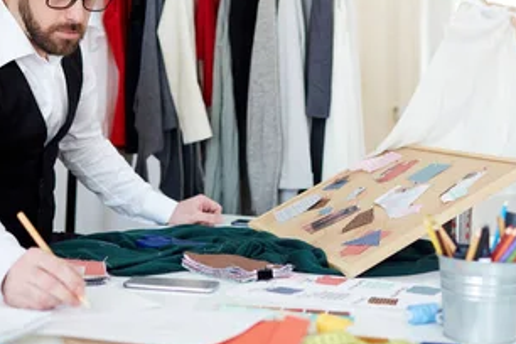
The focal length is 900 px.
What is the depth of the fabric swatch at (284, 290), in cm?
131.4
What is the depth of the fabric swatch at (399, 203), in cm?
162.0
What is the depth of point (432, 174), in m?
1.71
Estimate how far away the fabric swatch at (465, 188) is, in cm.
153.9
